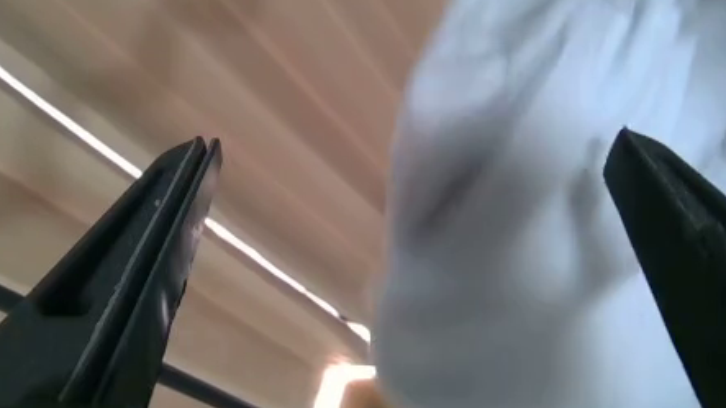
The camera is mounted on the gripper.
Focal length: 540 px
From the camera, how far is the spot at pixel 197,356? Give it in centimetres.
About 101.5 centimetres.

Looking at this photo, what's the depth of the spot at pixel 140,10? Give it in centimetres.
About 68.5 centimetres.

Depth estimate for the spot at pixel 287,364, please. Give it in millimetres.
About 1164 millimetres.

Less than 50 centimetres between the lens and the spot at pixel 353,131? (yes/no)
No.

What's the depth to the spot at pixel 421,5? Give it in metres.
About 0.905 metres.

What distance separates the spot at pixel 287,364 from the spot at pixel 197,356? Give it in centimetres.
About 21.7 centimetres.

